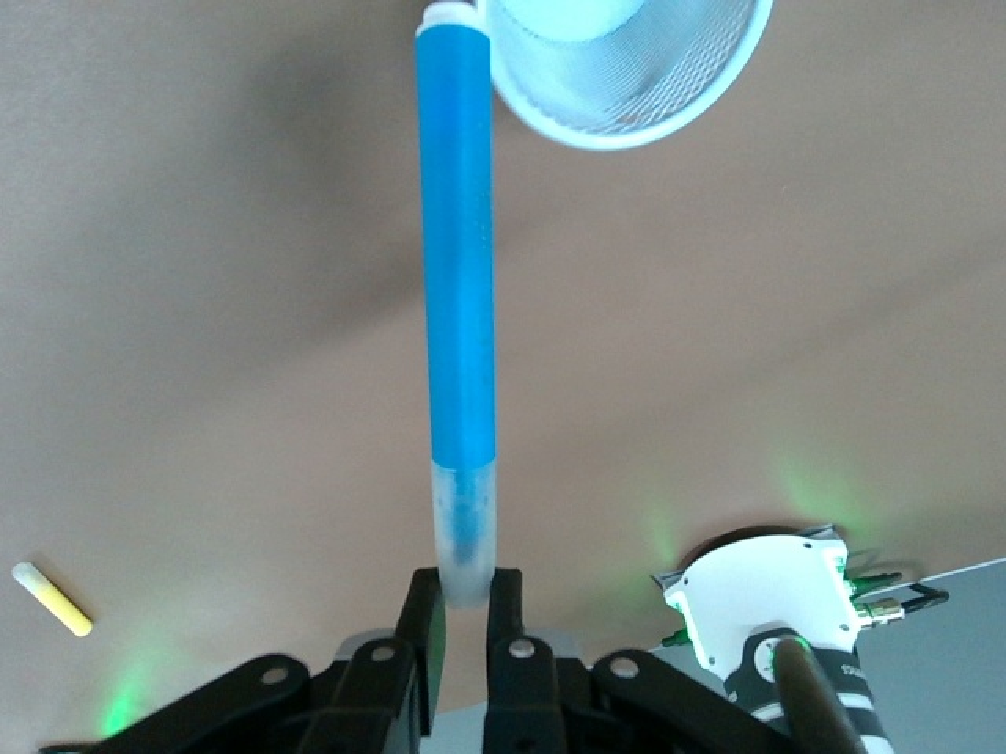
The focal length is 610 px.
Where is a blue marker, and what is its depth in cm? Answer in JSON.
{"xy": [451, 43], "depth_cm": 11.5}
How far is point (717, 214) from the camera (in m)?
0.341
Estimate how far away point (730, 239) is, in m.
0.353
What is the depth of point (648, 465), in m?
0.505
